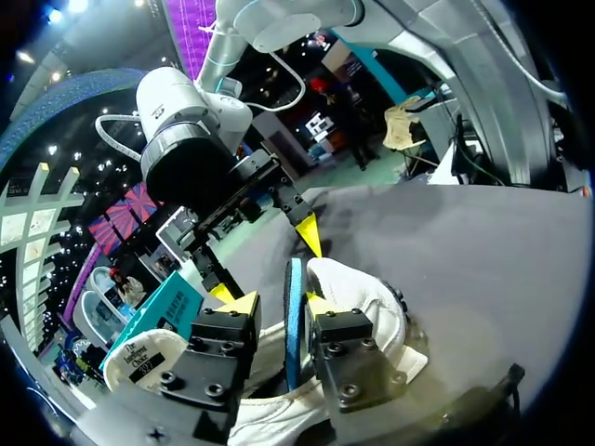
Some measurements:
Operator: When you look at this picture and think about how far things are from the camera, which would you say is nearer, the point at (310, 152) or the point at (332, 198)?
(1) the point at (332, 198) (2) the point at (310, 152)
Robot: 1
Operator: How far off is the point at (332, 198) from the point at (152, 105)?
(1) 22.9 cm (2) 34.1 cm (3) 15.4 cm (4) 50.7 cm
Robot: 4
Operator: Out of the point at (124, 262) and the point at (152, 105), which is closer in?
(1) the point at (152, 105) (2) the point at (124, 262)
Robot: 1
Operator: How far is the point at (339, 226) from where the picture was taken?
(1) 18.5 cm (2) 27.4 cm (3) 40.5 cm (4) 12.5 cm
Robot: 3
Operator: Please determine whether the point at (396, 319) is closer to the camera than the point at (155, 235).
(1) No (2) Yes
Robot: 2
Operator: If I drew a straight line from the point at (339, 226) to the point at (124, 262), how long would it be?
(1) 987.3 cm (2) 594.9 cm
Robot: 2
